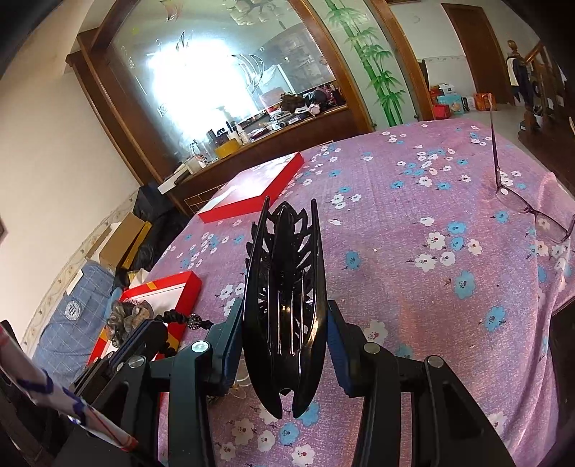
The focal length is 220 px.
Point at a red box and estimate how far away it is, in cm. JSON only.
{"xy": [244, 193], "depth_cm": 50.4}
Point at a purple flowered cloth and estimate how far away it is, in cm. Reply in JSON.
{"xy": [430, 265], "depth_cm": 18.5}
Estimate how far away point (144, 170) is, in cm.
134.1
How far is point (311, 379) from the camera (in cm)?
9.3
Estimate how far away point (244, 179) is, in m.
0.60
